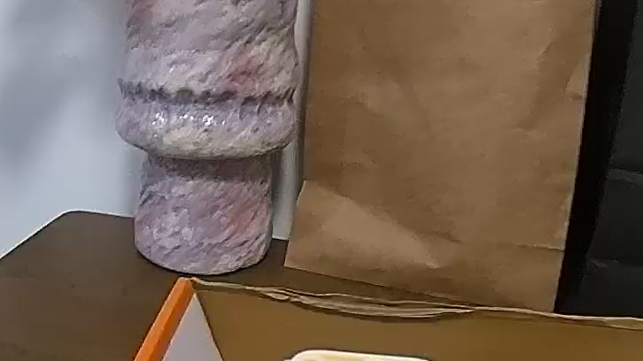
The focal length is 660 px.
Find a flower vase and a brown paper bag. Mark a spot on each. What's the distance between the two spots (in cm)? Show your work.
Flower vase: at (210, 76), depth ≈ 41.6 cm
Brown paper bag: at (446, 68), depth ≈ 45.2 cm
Gap across the image ≈ 16.1 cm
Depth gap = 45.2 − 41.6 = 3.6 cm
Distance = √(gap across the image² + depth gap²) = √(16.1² + 3.6²) = 16.5 cm
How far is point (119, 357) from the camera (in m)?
0.382
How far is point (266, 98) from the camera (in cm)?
44.7
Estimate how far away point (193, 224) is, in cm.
47.3
